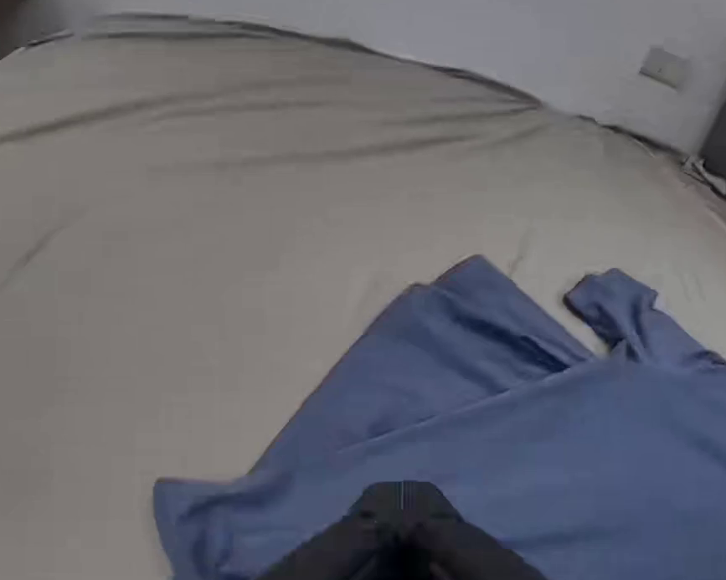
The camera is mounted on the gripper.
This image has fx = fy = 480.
Out of the hem at 205,528 and the spot at pixel 464,446, which one is the farther away? Tell me briefly. -> The spot at pixel 464,446 sits farther back.
In this image, is the spot at pixel 240,196 over 100 centimeters away from the camera? Return a boolean. -> false
